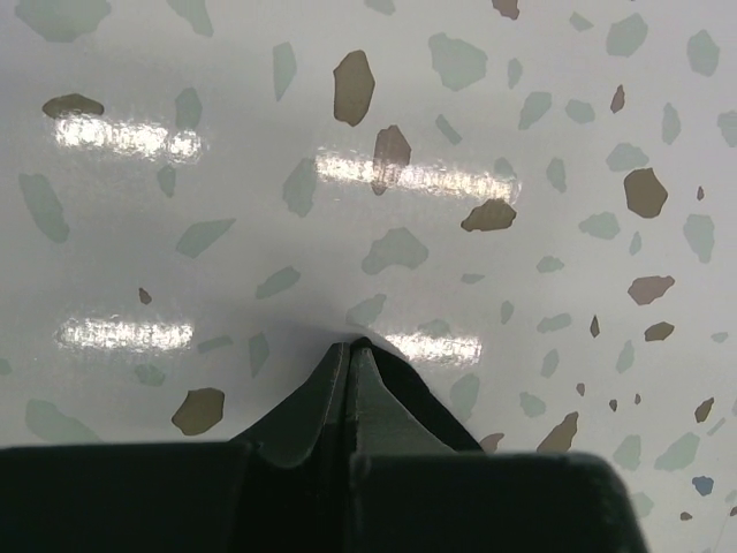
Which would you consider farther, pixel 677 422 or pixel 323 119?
pixel 677 422

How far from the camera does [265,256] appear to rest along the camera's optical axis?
138mm

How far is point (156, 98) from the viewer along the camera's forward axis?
0.120 m

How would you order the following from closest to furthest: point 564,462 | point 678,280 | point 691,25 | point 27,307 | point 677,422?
point 564,462 → point 27,307 → point 691,25 → point 678,280 → point 677,422

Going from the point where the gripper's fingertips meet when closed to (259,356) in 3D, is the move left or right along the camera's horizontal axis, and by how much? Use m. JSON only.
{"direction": "left", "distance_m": 0.030}

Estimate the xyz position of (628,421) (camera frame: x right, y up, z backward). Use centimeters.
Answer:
(10.8, -6.0, -19.0)

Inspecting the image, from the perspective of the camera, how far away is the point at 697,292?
0.590ft

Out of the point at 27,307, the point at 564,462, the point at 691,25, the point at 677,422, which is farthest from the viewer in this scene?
the point at 677,422

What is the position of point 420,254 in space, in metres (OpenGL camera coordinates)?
(0.015, 0.009, -0.149)

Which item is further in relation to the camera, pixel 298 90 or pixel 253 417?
pixel 253 417

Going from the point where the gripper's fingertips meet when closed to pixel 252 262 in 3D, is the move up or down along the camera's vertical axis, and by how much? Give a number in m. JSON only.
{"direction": "up", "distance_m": 0.030}

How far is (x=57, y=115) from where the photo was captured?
4.58 inches

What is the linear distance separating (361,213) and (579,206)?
79mm

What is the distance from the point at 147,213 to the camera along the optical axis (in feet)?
0.417

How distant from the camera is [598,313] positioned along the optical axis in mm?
171

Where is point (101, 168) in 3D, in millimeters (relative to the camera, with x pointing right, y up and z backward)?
(-75, 31, -122)

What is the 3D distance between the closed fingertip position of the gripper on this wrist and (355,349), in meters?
0.004

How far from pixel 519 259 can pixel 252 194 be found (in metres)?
0.092

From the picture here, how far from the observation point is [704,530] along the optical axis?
0.723 ft

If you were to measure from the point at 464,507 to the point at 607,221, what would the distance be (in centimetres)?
15.7

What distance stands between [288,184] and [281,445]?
3.27 inches

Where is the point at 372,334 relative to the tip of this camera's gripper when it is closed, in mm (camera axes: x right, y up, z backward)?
(7, 6, -4)

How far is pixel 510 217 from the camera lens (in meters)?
0.153

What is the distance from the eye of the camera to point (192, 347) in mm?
140

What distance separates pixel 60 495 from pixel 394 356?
0.129 metres

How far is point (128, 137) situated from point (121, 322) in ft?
0.175
